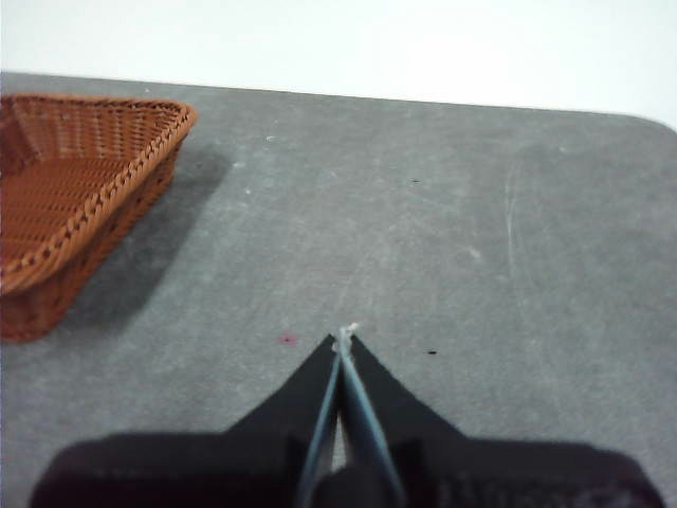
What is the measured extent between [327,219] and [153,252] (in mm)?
143

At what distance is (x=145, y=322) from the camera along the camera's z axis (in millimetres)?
300

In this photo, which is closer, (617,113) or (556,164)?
(556,164)

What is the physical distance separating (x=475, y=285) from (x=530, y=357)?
72mm

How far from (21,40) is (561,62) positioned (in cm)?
78.1

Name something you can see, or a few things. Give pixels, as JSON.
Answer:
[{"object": "basket", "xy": [73, 201]}]

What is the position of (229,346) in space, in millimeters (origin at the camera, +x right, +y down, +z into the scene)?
(-71, 56, 286)

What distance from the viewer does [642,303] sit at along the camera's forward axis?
33.8 cm

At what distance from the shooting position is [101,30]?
0.686m

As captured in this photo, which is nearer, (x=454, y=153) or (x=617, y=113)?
(x=454, y=153)

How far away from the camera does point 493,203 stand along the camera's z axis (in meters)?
0.455

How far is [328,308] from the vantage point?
0.319m

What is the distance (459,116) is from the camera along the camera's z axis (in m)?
0.664

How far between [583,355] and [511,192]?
22.0 cm

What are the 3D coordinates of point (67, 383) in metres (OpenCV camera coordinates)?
(-0.151, 0.071, 0.259)

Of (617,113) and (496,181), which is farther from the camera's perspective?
(617,113)

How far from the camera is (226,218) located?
408 millimetres

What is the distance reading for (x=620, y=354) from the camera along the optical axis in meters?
0.297
